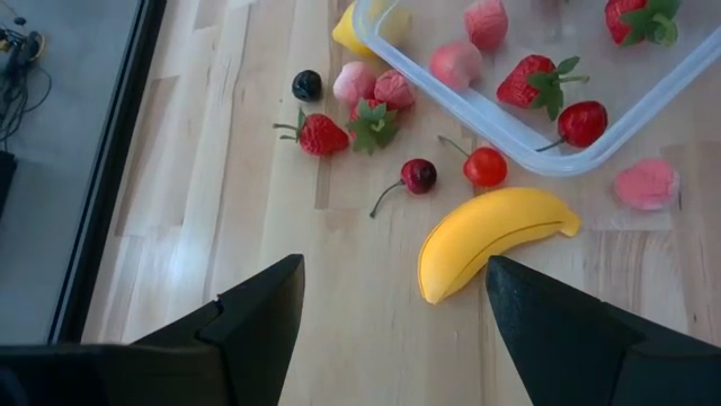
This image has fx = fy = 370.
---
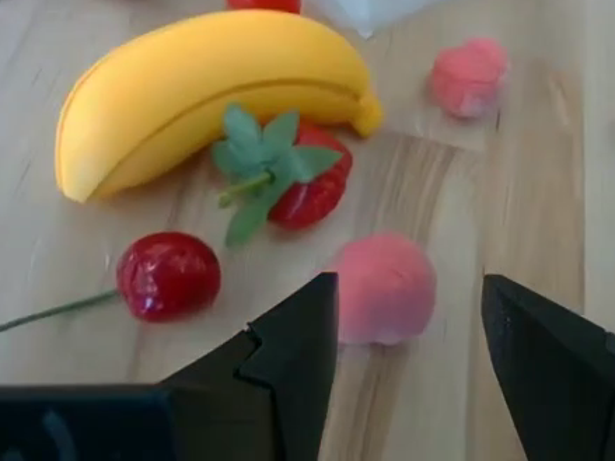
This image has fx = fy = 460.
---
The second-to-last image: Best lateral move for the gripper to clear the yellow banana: left.
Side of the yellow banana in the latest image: left.
